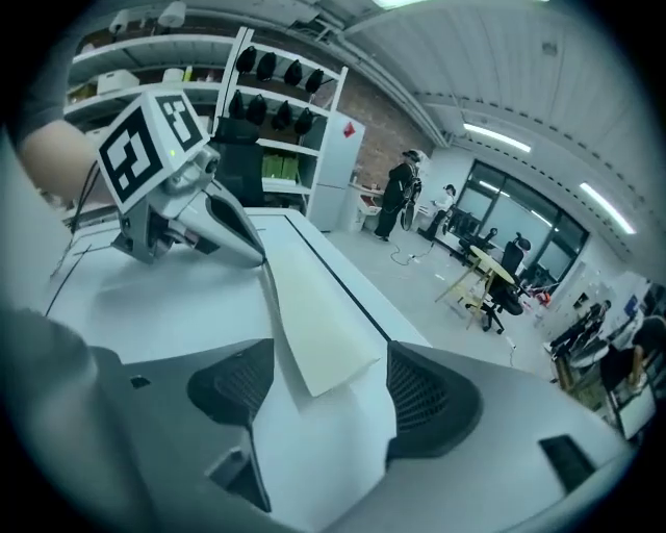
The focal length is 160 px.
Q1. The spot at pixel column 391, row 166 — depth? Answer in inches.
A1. About 114.9 in

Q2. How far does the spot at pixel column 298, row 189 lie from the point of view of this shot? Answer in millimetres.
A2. About 1575 mm

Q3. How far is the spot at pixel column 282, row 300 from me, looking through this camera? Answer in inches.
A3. About 5.2 in

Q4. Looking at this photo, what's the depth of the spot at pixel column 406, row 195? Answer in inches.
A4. About 84.6 in

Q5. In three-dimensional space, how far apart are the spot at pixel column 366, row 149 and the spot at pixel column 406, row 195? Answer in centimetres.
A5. About 112.4 cm

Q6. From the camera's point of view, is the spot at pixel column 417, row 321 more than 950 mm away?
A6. Yes

